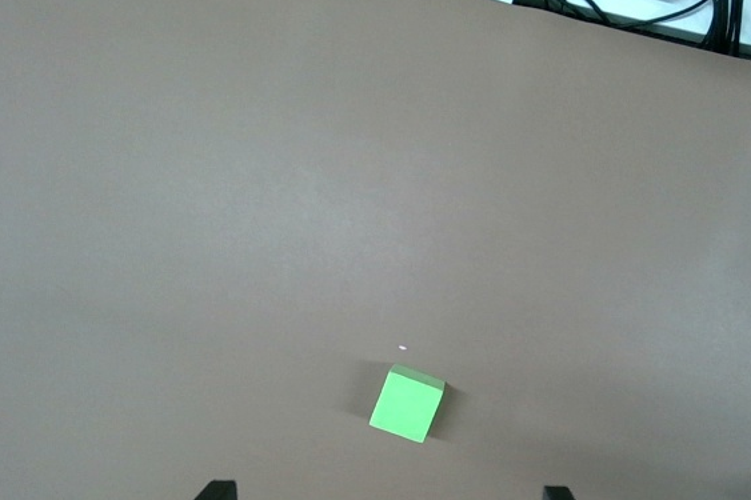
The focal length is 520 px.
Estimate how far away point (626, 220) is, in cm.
56.9
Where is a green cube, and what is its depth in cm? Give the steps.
Position in the image: (411, 394)
Opposite edges: (381, 393), (434, 413)
Size in the image = √((434 - 381)² + (413 - 393)²) = 57 px
Actual size ≈ 5.8 cm
Distance = focal length · actual size / size in the image = 520 · 5.8 / 57 = 52.9 cm
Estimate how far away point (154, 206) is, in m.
0.602
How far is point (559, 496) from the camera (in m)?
0.138
